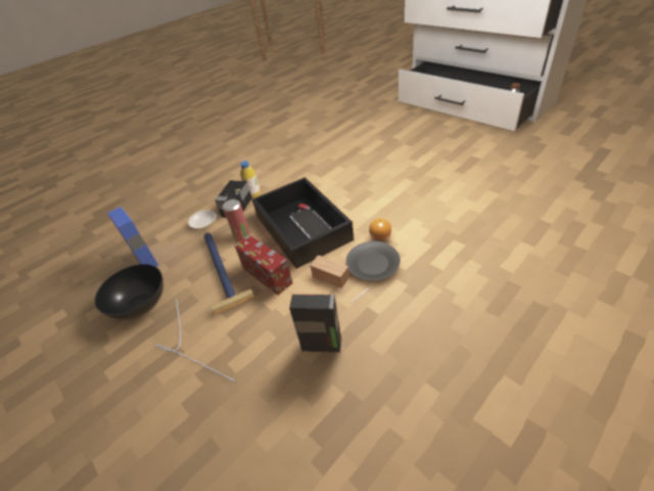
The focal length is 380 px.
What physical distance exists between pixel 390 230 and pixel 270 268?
0.373 m

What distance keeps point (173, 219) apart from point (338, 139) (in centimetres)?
74.4

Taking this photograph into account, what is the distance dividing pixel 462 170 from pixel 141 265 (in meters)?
1.093

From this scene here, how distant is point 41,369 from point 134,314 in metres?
0.257

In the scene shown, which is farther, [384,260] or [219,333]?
[384,260]

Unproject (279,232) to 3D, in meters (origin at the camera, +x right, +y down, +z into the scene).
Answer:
(-0.138, -0.037, 1.111)

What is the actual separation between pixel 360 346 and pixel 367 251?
0.309m

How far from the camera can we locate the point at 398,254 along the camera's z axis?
1072mm

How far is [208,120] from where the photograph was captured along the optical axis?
75.55 inches

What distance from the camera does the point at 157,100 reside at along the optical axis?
219.5 cm

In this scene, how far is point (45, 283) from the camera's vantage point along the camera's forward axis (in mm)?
1178

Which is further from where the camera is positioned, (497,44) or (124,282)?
(497,44)

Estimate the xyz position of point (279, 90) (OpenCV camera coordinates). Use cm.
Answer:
(-26.0, -84.8, 209.6)

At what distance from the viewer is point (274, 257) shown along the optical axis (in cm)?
100.7

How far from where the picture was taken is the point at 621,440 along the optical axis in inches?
27.38

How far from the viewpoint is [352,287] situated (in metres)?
1.027

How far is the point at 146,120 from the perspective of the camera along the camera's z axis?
2.010 meters

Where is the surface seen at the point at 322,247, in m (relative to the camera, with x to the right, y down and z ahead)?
(-0.013, 0.004, 1.104)

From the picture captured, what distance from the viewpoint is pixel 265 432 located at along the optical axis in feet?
2.555

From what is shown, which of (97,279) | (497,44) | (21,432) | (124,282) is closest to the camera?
(21,432)

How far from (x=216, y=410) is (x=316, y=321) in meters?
0.290

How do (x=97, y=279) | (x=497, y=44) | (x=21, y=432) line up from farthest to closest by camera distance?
(x=497, y=44) > (x=97, y=279) > (x=21, y=432)
